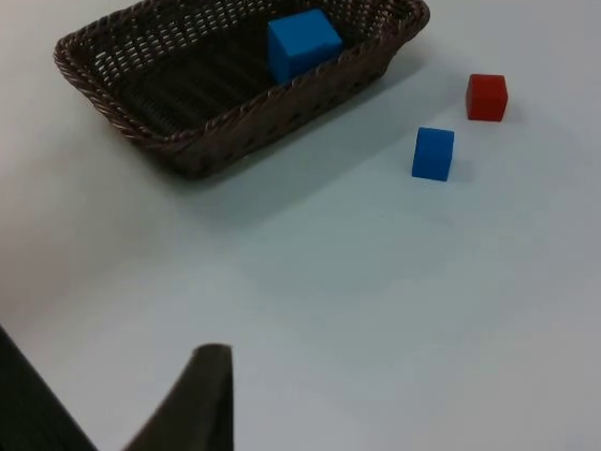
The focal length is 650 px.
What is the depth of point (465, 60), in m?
0.638
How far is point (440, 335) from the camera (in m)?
0.437
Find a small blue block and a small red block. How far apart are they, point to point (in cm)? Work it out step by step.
Small blue block: at (304, 40), depth ≈ 55.2 cm
Small red block: at (487, 93), depth ≈ 56.1 cm
Gap across the image ≈ 16.3 cm
Depth gap = 56.1 − 55.2 = 0.9 cm
Straight-line distance = √(gap across the image² + depth gap²) = √(16.3² + 0.9²) = 16.3 cm
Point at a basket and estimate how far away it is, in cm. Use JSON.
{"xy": [173, 67], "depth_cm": 62.6}
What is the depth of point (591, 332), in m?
0.436
